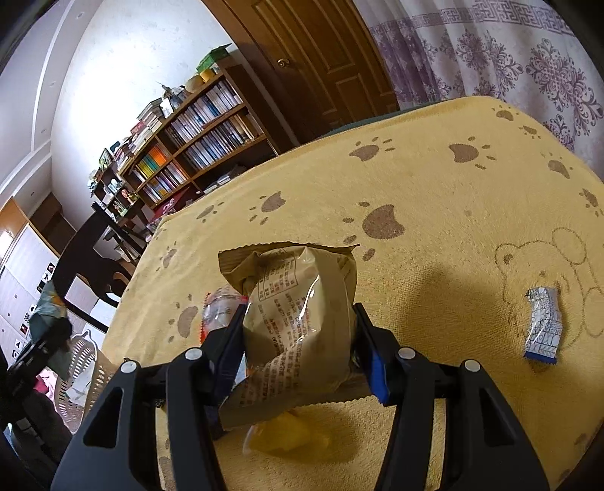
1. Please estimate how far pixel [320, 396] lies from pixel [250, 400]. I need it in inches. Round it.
1
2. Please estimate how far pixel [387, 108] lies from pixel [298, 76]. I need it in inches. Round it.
24
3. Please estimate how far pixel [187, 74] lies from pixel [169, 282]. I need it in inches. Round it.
68
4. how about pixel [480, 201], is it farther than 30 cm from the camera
no
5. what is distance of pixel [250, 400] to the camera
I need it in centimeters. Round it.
7
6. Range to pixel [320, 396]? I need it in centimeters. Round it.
8
